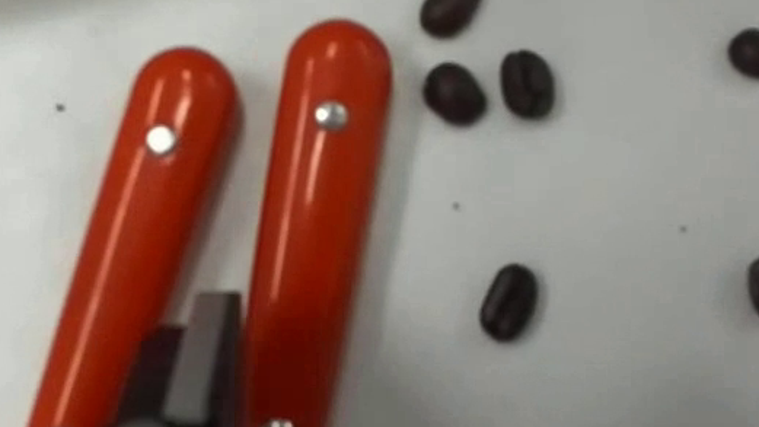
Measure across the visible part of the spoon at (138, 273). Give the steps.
Physical size ≈ 1.6 cm
Edge pixels: (80, 255), (177, 286)
Size in the image = sqrt((177 - 80)^2 + (286 - 255)^2) = 102 px
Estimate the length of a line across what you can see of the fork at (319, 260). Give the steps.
Physical size ≈ 1.7 cm
Edge pixels: (255, 250), (361, 268)
Size in the image = sqrt((361 - 255)^2 + (268 - 250)^2) = 108 px
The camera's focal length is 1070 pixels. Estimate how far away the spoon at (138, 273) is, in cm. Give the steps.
Distance = focal length * physical size / size in the image = 1070 * 1.6 / 102 = 16.8 cm
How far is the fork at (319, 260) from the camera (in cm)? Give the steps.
Distance = focal length * physical size / size in the image = 1070 * 1.7 / 108 = 16.8 cm
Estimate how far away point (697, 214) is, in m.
0.17
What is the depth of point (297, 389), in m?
0.16
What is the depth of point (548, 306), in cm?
17.0
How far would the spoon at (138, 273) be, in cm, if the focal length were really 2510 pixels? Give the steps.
Distance = focal length * physical size / size in the image = 2510 * 1.6 / 102 = 39.4 cm
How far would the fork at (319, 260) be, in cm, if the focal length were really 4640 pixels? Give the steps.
Distance = focal length * physical size / size in the image = 4640 * 1.7 / 108 = 73.0 cm
